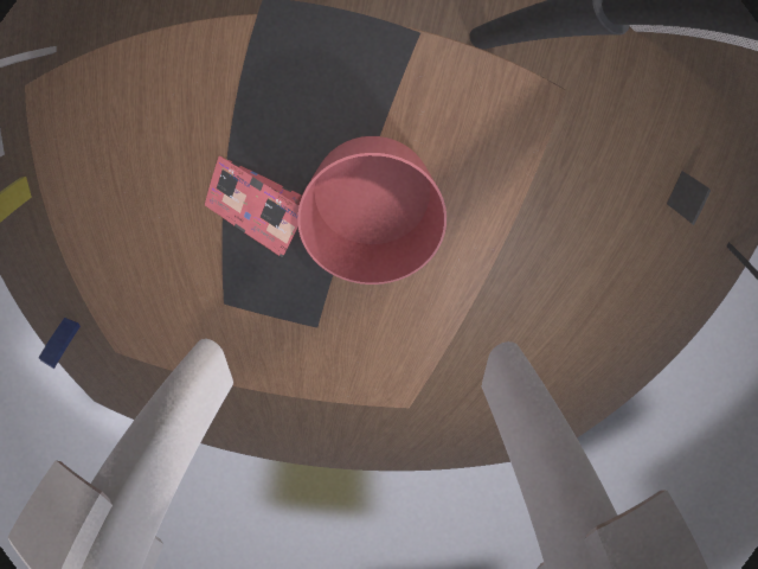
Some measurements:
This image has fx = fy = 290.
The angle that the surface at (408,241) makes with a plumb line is 1 deg.
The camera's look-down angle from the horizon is 50 deg.
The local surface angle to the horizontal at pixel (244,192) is 13 deg.
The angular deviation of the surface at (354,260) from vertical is 0 deg.
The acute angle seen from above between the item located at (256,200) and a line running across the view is 33 deg.
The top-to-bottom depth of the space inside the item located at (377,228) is 10 cm.
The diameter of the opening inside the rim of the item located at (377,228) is 19 cm.
